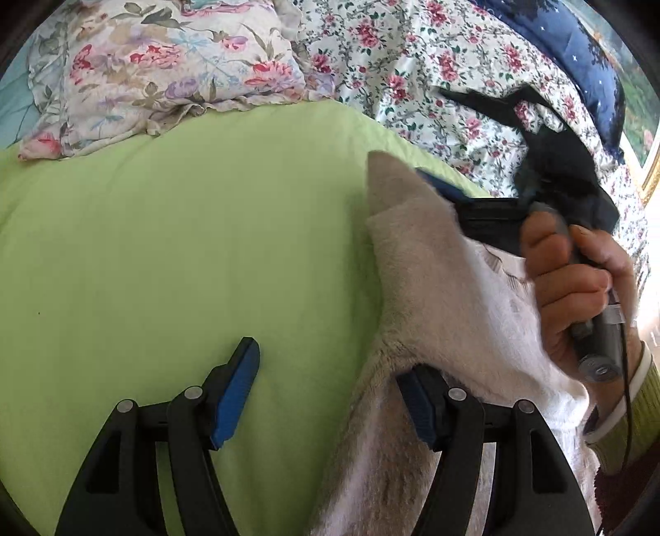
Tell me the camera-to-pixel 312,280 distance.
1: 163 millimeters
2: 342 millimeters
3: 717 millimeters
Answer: 1
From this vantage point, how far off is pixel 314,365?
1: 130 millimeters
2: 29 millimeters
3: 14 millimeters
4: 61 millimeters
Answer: 1
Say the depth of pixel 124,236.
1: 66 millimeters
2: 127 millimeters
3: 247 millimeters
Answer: 2
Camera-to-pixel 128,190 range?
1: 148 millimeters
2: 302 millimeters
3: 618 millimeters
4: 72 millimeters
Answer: 1
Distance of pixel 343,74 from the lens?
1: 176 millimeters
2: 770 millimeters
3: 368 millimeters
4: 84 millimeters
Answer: 3
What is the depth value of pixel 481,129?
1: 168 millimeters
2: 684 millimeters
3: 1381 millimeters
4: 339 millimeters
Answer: 4
